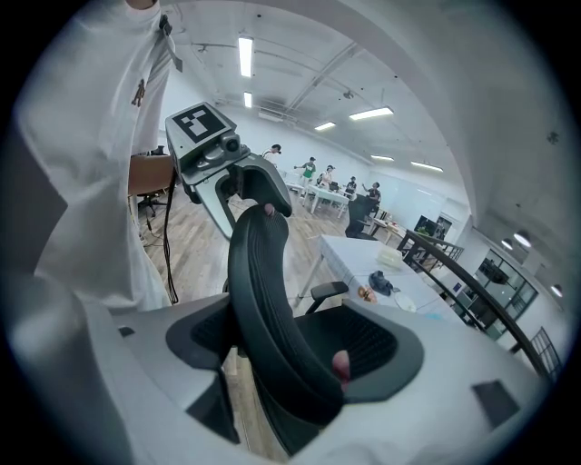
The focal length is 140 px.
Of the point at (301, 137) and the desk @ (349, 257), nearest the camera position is the desk @ (349, 257).
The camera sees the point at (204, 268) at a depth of 133 cm.
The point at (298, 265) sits 184 cm from the camera.
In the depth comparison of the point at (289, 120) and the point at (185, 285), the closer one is the point at (185, 285).
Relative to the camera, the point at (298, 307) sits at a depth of 126 cm.
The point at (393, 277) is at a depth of 80 cm.
